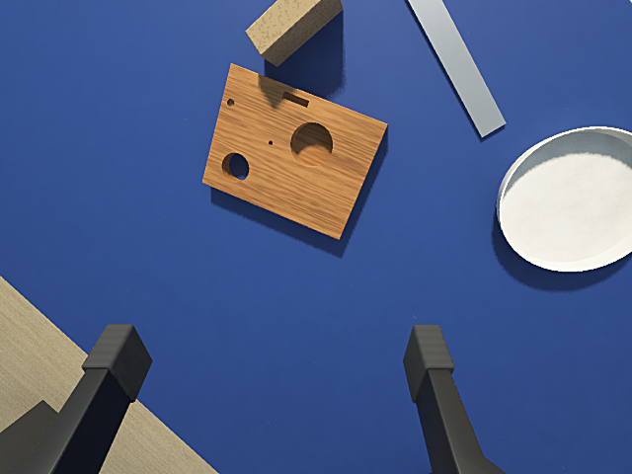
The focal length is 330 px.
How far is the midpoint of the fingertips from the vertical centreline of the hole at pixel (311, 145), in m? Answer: 0.074
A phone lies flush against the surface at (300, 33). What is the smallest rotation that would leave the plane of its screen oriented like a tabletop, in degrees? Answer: 90
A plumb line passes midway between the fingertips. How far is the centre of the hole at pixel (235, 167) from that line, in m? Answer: 0.110
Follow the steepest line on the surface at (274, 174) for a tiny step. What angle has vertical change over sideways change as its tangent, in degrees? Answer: 0
